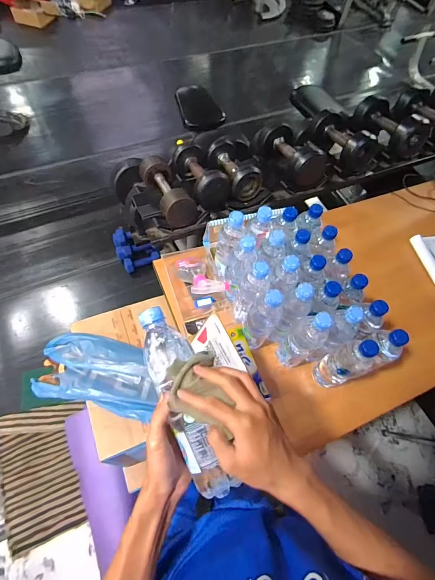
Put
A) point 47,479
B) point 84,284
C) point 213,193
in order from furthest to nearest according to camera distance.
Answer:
1. point 84,284
2. point 47,479
3. point 213,193

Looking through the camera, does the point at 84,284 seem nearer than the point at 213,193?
No

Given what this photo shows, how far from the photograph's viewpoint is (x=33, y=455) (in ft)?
4.60

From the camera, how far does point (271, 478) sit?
32.9 cm

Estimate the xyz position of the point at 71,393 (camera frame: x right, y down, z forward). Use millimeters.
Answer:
(-334, 238, 722)

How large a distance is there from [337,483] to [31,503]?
1.33 m

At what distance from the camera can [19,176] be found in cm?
218.3

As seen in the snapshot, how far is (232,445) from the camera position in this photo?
345 mm

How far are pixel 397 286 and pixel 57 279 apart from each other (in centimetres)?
171.6

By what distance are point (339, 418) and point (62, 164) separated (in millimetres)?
2503

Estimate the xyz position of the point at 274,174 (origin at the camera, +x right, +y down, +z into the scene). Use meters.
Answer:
(0.202, -0.409, 1.118)

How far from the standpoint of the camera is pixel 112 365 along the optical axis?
2.487 feet

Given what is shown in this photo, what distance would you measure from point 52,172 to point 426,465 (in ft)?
9.43

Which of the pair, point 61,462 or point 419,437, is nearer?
point 61,462

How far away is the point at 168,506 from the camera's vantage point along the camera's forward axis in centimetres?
37.0

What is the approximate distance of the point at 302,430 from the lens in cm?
74.2

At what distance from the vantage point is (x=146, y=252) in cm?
191.2

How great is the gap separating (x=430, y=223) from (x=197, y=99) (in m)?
1.56

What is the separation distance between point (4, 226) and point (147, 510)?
220.1cm

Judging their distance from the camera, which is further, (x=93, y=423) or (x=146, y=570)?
(x=93, y=423)

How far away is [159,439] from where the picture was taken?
1.184 ft

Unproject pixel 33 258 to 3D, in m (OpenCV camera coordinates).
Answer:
(-1.108, -0.187, 1.898)

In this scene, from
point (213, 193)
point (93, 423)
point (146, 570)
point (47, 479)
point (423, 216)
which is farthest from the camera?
point (47, 479)
